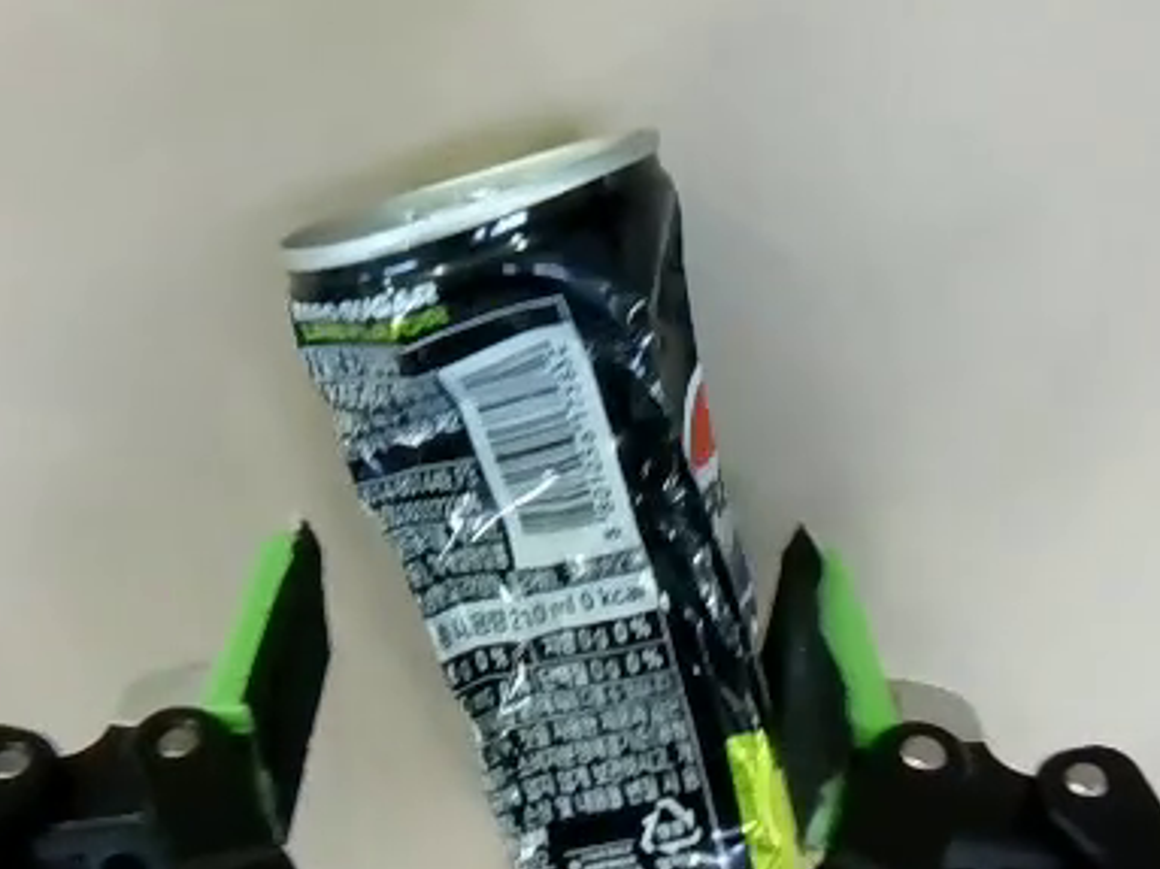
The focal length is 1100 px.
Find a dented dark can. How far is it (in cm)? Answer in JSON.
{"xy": [498, 328], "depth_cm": 12.8}
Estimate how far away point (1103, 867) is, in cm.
8.0
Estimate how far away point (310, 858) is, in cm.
20.3
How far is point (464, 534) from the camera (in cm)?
13.6
